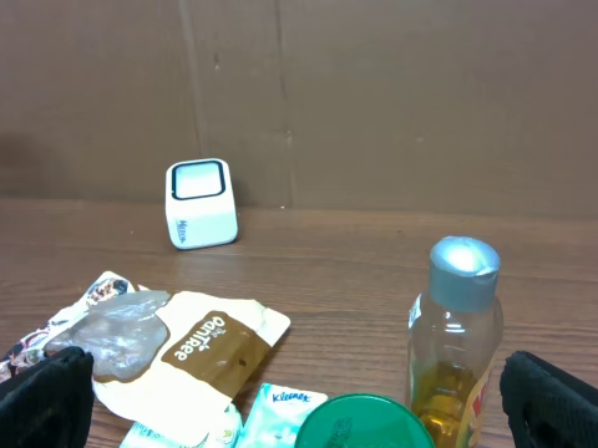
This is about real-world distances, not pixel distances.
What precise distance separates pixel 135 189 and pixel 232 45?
0.314 m

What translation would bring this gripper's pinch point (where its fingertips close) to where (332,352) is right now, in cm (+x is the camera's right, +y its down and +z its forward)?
(2.7, 7.9, 26.0)

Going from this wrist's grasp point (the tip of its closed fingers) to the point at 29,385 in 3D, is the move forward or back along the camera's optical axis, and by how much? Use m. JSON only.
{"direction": "back", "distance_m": 0.020}

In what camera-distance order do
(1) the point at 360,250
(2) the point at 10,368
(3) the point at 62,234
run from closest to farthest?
(2) the point at 10,368, (1) the point at 360,250, (3) the point at 62,234

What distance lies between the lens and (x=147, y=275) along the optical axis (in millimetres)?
494

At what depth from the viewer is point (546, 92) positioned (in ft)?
1.630

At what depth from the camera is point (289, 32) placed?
0.546 meters

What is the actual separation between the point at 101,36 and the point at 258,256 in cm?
42.6

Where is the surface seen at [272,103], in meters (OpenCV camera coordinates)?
(-0.039, -0.177, 0.595)

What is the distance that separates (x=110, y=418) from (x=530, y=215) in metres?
0.563

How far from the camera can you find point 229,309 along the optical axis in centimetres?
36.3

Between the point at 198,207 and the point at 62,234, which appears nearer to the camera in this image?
the point at 198,207

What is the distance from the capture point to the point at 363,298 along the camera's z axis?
1.392ft

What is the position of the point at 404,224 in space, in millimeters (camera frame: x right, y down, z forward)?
(151, 1, 576)

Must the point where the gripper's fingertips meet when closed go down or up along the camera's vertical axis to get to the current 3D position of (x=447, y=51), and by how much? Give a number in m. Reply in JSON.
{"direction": "up", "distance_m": 0.254}

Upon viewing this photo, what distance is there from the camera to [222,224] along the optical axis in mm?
539

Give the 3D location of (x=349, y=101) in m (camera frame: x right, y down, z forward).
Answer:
(0.071, -0.172, 0.564)

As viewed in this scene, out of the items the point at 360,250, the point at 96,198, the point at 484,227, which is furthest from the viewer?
the point at 96,198

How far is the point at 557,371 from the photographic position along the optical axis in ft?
0.253

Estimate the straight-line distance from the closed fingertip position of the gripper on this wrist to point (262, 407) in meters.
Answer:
0.205

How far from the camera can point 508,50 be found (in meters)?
0.488

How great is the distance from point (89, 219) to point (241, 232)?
0.273 m

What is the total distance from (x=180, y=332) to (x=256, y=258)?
191mm

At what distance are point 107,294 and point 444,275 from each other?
0.361 metres

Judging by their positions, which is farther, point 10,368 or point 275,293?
point 275,293

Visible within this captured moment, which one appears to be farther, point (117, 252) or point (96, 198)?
point (96, 198)

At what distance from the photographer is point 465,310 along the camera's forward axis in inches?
7.27
